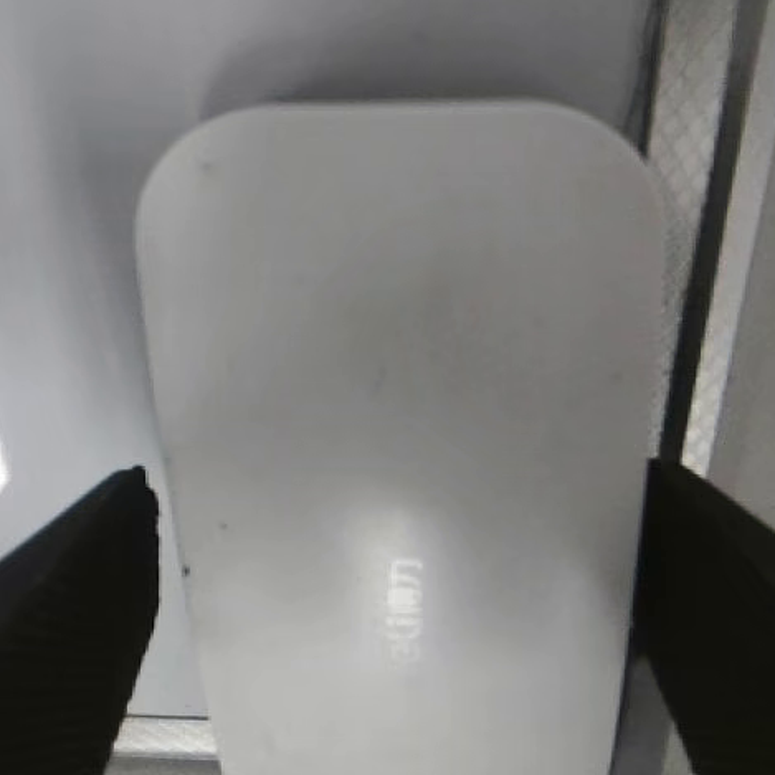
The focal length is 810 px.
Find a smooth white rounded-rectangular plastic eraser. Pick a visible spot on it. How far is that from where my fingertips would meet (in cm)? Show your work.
Where the fingertips would meet: pixel (392, 518), depth ~ 12.1 cm
Smooth white rounded-rectangular plastic eraser: pixel (397, 430), depth ~ 10.4 cm
Forward = object depth - fingertip depth = 10.4 - 12.1 = -1.7 cm
Right of the fingertips ~ 0.1 cm
Down from the fingertips ~ -1.5 cm
Distance = sqrt(forward**2 + right**2 + down**2) = sqrt((-1.7)**2 + 0.1**2 + (-1.5)**2) = 2.3 cm
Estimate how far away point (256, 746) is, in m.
0.13
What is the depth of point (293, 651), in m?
0.12
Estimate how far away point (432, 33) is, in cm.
11.4
